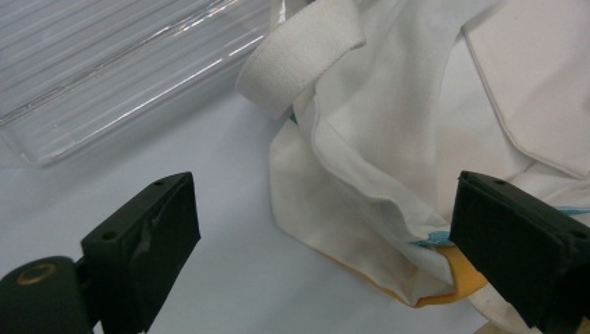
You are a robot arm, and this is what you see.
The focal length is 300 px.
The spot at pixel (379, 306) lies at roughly 0.217m from the camera.
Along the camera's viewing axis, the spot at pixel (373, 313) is 0.217m out.
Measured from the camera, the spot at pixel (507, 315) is 0.188m away.
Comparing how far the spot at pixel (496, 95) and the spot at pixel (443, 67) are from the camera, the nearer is the spot at pixel (443, 67).
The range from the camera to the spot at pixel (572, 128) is 0.221m.
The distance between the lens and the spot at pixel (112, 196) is 0.189m.
